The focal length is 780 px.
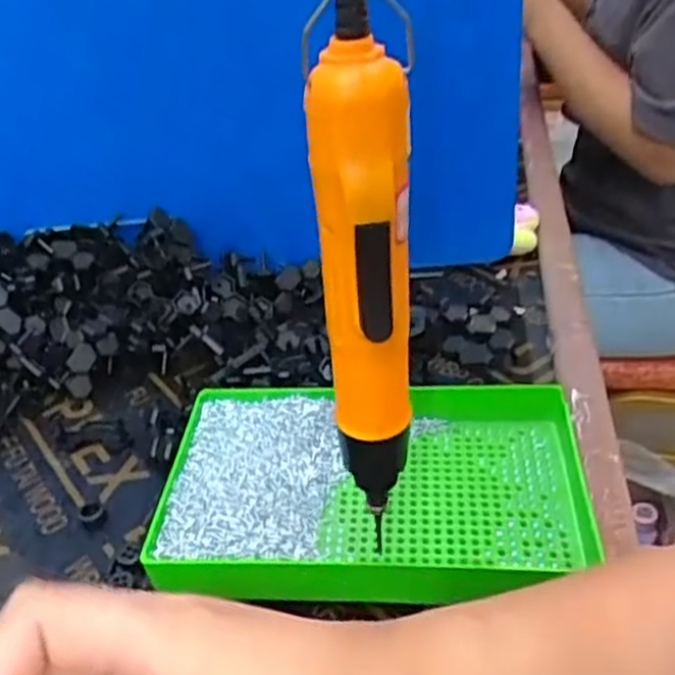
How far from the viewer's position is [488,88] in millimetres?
580

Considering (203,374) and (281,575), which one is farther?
(203,374)

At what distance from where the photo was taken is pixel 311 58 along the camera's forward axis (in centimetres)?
26.2

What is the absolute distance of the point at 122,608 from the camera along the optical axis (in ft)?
0.686

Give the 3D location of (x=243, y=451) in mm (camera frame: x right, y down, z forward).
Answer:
(-60, 72, 497)

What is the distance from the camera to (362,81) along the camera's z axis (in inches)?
9.94

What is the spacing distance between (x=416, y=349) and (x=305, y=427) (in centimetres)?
14.2

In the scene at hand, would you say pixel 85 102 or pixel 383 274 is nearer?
pixel 383 274

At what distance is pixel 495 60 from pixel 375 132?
11.99 inches

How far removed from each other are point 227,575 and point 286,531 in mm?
47

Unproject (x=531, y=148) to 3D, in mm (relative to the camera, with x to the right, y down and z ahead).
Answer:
(225, -220, 910)

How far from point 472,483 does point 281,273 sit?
27.2cm

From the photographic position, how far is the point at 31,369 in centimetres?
59.6

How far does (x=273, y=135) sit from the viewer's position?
21.19 inches

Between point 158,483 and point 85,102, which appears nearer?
point 158,483

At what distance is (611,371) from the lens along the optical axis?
106.4cm

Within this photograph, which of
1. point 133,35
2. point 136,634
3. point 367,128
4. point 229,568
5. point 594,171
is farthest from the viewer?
point 594,171

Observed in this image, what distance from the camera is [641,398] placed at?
1065 millimetres

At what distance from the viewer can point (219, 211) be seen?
25.68 inches

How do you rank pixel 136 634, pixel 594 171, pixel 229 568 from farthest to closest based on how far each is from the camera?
pixel 594 171
pixel 229 568
pixel 136 634

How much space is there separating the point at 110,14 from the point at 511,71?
0.925 ft

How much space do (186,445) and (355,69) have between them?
0.315m

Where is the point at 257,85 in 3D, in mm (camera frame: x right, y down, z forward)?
(-50, -159, 487)
